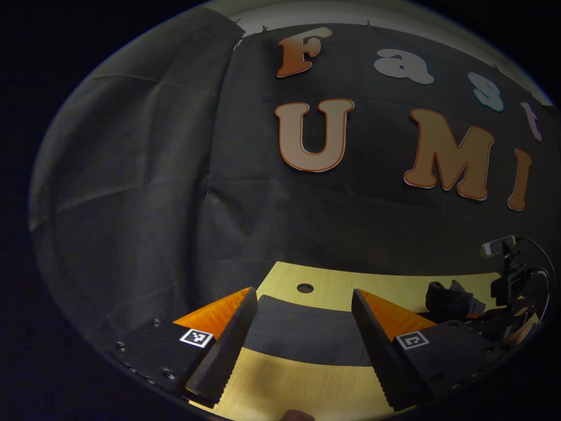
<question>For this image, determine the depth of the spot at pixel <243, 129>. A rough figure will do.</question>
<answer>27 inches.</answer>
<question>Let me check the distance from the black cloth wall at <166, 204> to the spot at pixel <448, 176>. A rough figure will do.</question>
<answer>39 inches.</answer>
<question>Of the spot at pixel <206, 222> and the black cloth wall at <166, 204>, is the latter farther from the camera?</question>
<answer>No.</answer>
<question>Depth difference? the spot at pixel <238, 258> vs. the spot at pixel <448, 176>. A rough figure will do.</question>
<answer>13 inches.</answer>
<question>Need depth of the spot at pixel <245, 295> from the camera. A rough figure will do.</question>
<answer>5 inches.</answer>
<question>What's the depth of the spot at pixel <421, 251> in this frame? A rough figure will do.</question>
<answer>21 inches.</answer>
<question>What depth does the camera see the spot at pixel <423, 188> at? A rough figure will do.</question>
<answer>19 inches.</answer>
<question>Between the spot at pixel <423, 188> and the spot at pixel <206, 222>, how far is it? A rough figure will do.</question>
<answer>33 inches.</answer>
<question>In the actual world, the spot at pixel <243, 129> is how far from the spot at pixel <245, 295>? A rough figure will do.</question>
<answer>28 inches.</answer>
